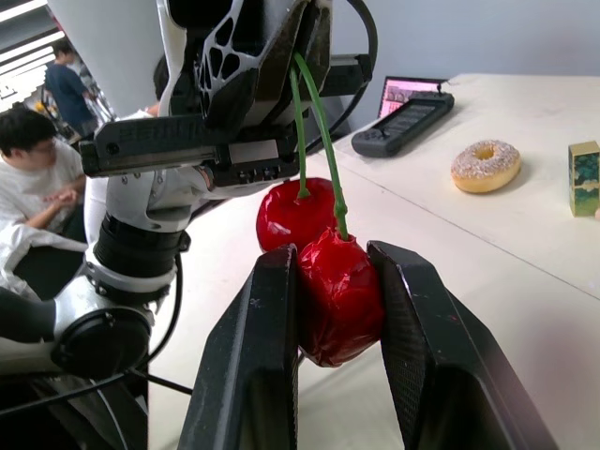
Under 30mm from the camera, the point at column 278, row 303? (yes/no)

no

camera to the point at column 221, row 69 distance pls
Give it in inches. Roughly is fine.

4in

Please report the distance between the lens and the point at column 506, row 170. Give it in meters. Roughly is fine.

0.43m

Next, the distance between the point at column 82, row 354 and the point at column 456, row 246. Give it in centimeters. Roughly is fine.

36cm

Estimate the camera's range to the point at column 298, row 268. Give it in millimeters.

84mm

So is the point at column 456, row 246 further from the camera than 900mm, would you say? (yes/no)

no

